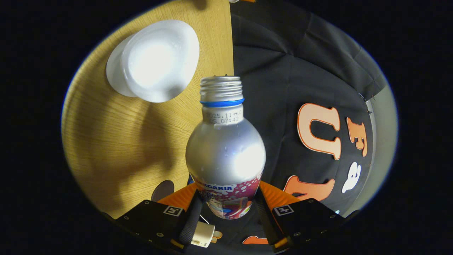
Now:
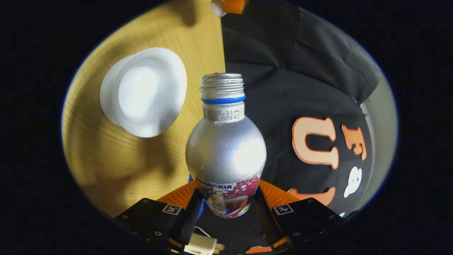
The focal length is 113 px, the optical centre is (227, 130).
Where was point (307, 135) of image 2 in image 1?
[312, 121]
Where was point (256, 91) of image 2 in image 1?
[263, 74]
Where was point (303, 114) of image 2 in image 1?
[309, 101]
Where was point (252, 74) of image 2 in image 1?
[260, 58]
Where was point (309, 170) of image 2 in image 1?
[312, 158]
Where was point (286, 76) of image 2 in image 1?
[294, 62]
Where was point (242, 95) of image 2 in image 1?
moved
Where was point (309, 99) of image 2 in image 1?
[317, 86]
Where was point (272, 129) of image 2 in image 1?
[278, 112]
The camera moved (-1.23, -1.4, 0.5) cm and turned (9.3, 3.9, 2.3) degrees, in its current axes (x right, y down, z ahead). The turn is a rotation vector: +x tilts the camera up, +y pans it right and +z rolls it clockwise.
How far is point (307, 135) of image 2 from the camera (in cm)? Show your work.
Same point in image 1: (312, 121)
Lens distortion: too large to triangulate
Depth by eye ≈ 42.2 cm
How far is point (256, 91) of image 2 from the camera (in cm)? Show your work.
Same point in image 1: (263, 74)
Lens distortion: too large to triangulate
Depth by eye ≈ 49.5 cm
